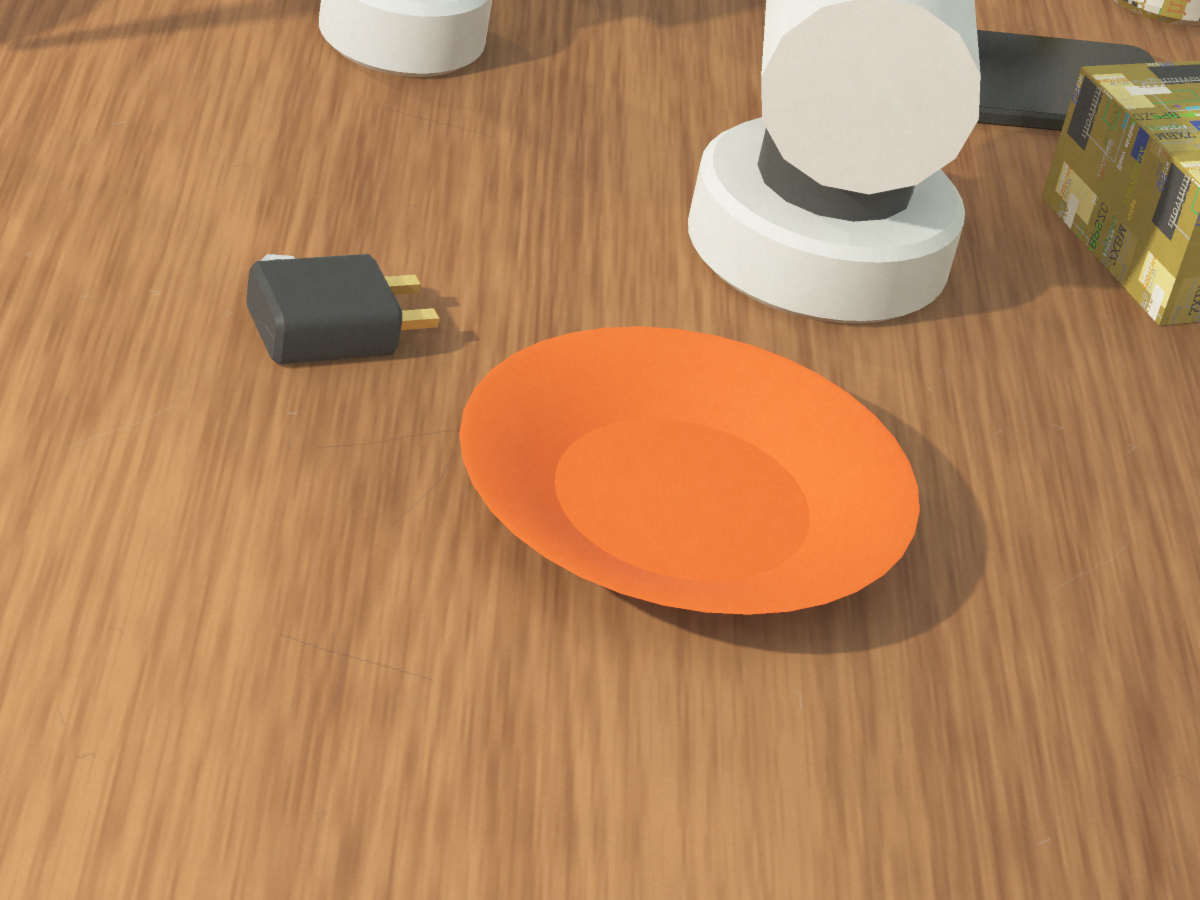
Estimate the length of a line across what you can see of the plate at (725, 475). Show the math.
Actual span ≈ 15.7 cm
Edges: (460, 432), (919, 508)
Apparent span = √((919 − 460)² + (508 − 432)²) = 465 px
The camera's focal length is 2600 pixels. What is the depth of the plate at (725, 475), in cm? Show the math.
Depth = focal length × actual span / apparent span = 2600 × 15.7 / 465 = 87.8 cm
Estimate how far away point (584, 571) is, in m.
0.824
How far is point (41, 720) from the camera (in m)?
0.759
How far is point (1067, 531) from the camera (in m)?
0.918
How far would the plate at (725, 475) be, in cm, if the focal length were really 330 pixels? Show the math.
Depth = focal length × actual span / apparent span = 330 × 15.7 / 465 = 11.1 cm
